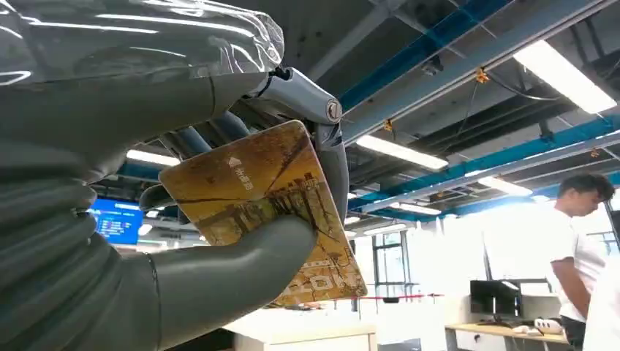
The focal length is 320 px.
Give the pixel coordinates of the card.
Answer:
(267, 208)

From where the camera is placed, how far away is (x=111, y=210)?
15.142 feet
